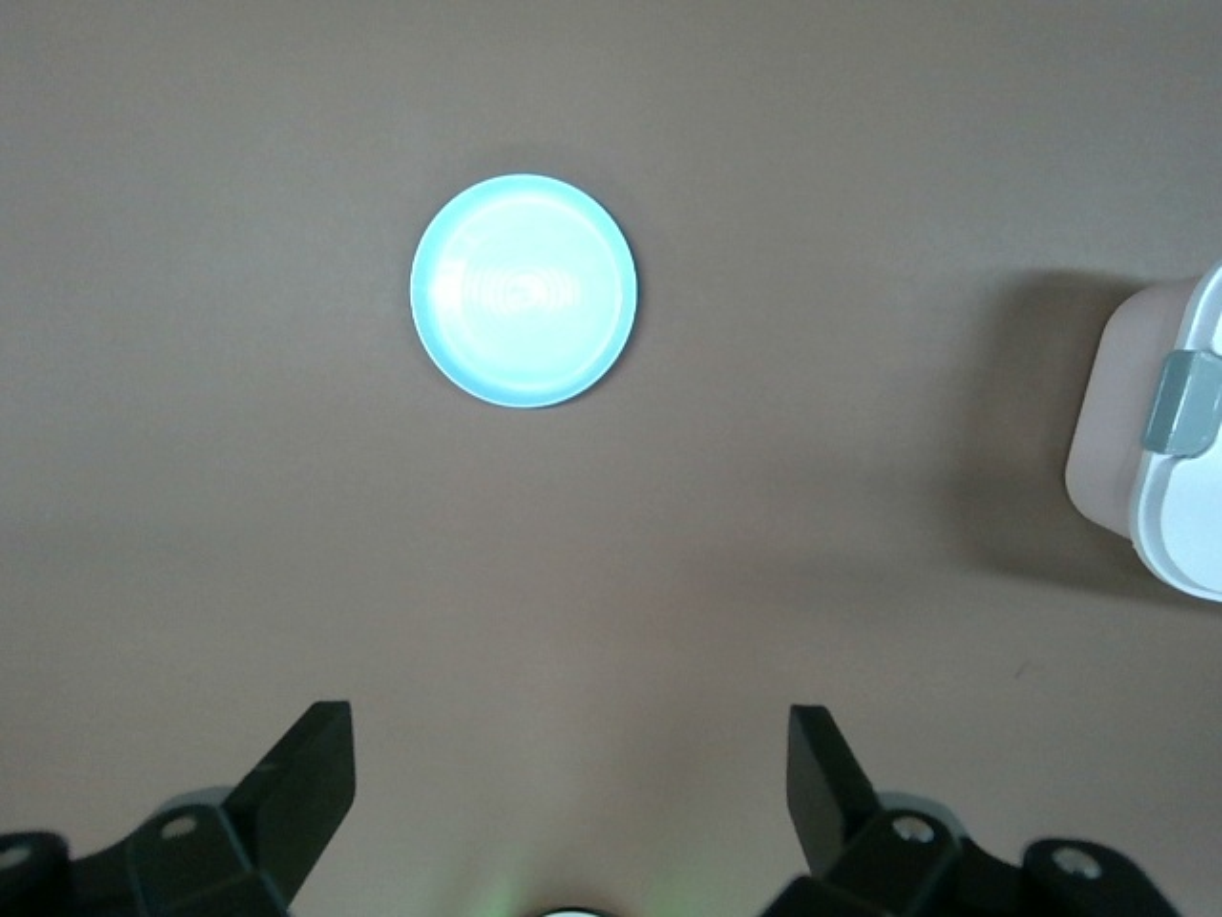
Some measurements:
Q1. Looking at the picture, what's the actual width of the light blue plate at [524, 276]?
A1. 18.3 centimeters

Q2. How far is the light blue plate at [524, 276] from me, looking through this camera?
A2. 60.8 centimeters

